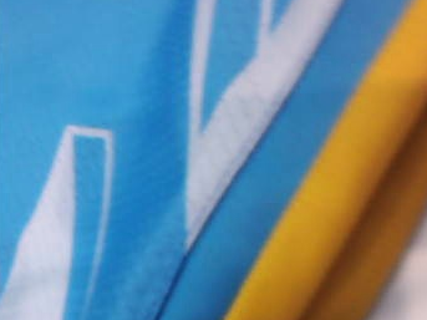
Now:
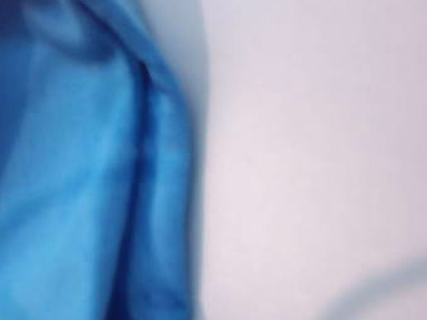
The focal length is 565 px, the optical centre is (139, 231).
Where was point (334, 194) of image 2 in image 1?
out of view
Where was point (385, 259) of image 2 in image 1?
out of view
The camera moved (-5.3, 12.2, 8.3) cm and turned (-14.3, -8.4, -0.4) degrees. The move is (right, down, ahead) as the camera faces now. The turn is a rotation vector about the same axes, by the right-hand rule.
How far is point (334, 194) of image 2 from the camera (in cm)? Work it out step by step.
Same point in image 1: out of view, so can't triangulate
Estimated depth ≈ 8.6 cm
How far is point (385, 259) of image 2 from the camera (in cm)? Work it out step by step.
Same point in image 1: out of view, so can't triangulate
Estimated depth ≈ 8.2 cm
